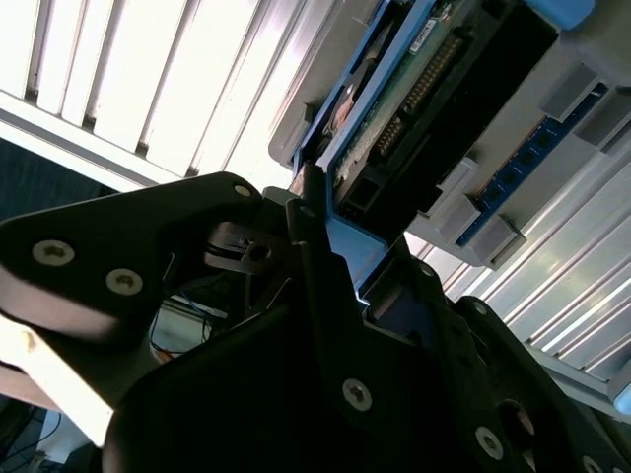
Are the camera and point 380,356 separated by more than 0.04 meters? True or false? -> true
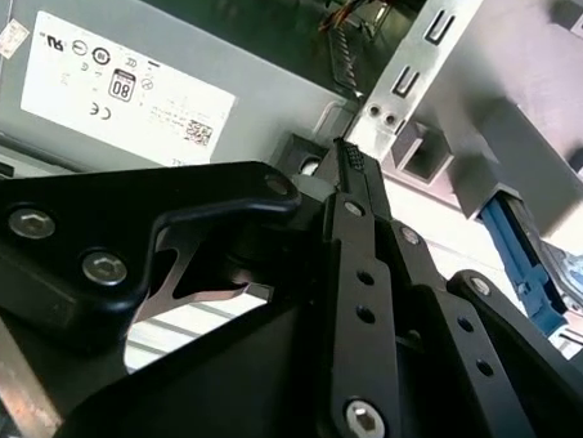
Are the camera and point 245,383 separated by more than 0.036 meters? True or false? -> true
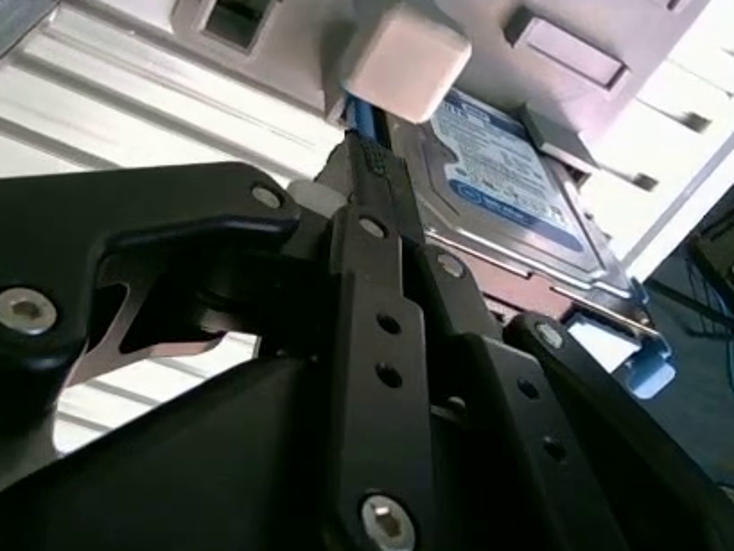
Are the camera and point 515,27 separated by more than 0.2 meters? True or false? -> true
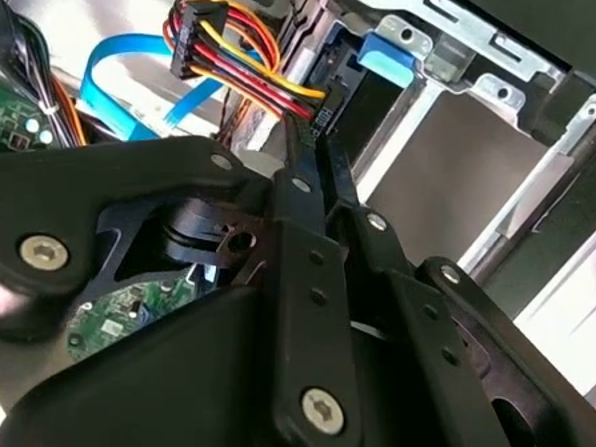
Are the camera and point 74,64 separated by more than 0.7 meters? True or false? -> false
